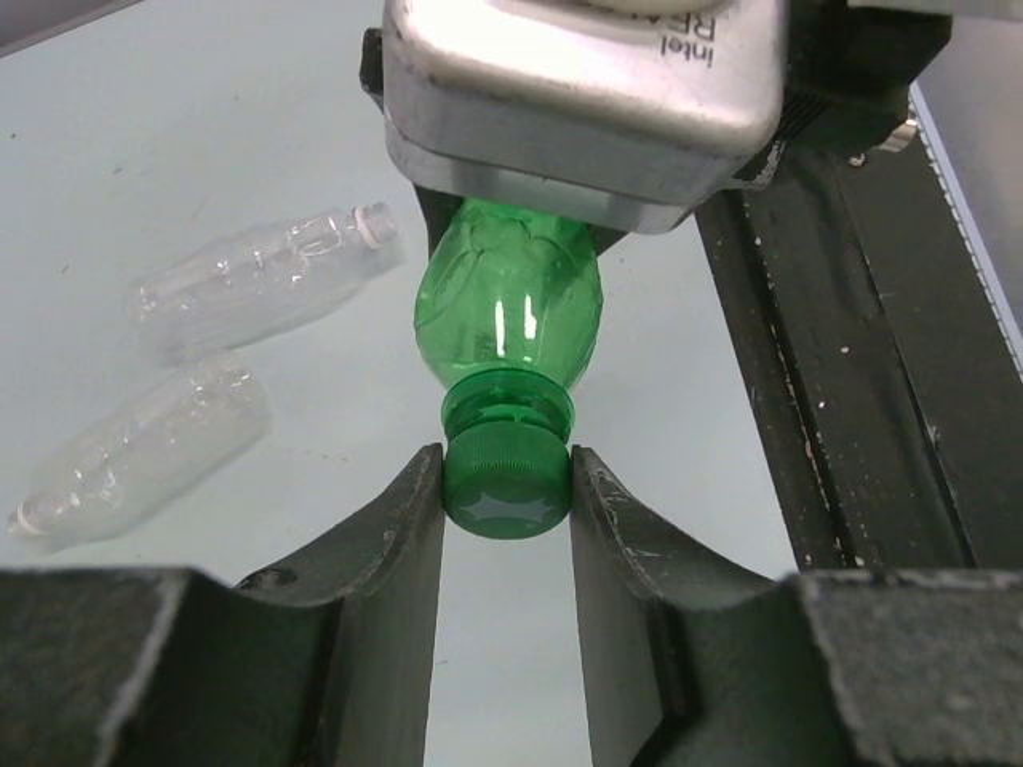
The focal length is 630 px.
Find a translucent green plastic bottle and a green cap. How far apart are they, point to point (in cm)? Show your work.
Translucent green plastic bottle: at (509, 302), depth ≈ 16.3 cm
Green cap: at (505, 467), depth ≈ 13.2 cm
Gap in the image plane ≈ 3.9 cm
Depth gap = 16.3 - 13.2 = 3.1 cm
Total distance = √(gap in the image plane² + depth gap²) = √(3.9² + 3.1²) = 5.0 cm
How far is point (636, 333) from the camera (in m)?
0.42
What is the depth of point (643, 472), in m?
0.41
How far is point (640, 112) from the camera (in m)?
0.07
